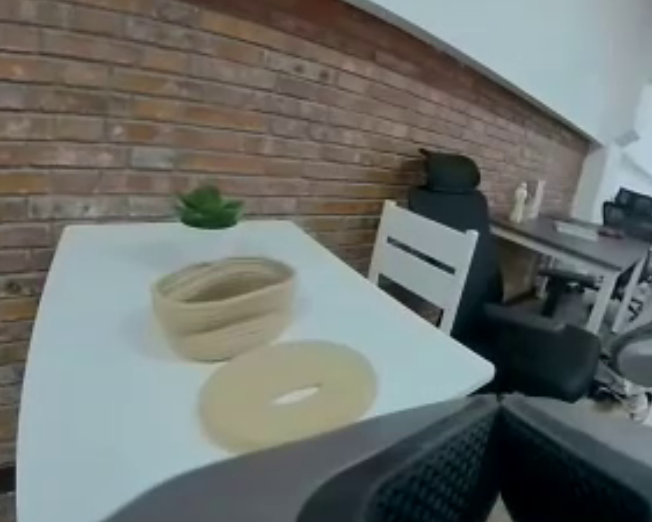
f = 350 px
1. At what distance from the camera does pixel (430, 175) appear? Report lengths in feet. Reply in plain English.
It's roughly 4.0 ft from the lens.
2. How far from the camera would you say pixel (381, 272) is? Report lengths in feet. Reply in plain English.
4.0 ft.
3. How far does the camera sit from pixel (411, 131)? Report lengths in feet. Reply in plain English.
Its depth is about 4.3 ft.
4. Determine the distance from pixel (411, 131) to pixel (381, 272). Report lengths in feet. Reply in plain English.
Straight line: 1.9 ft.
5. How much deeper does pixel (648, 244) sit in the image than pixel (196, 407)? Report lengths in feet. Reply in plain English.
Roughly 4.0 ft farther from the camera.
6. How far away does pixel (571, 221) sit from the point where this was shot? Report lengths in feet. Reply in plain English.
The depth is 6.3 ft.
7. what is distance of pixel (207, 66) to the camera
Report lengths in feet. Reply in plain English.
Maybe 3.0 ft.
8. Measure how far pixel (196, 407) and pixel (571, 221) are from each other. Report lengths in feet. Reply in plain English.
Straight line: 7.7 ft.
